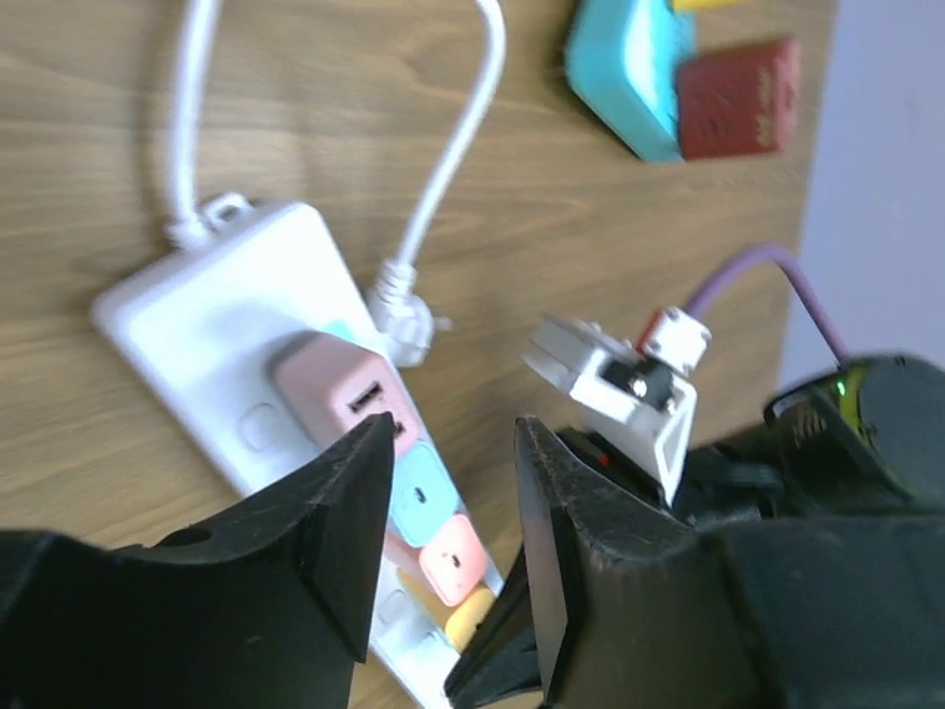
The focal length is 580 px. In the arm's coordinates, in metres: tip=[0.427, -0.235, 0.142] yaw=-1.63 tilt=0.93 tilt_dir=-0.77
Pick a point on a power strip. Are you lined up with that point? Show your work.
Power strip: at (201, 321)
Spot straight below the gripper: (364, 389)
Gap right in the picture ≈ -0.034 m
Gap up in the picture ≈ 0.021 m
Picture right, in the arm's axes = (cos(yaw), sin(yaw)) = (cos(-1.63), sin(-1.63)) = (-0.059, -0.998)
Picture up, in the arm's axes = (-sin(yaw), cos(yaw)) = (0.998, -0.059)
Move = gap right × picture right + gap up × picture up = -0.034 × (-0.059, -0.998) + 0.021 × (0.998, -0.059) = (0.023, 0.033) m
New position = tip + move = (0.427, -0.235) + (0.023, 0.033) = (0.450, -0.202) m
Length of the move = √(0.023² + 0.033²) = 0.040 m
Lined up (within 0.02 m)? 0.040 ≥ 0.02, so no
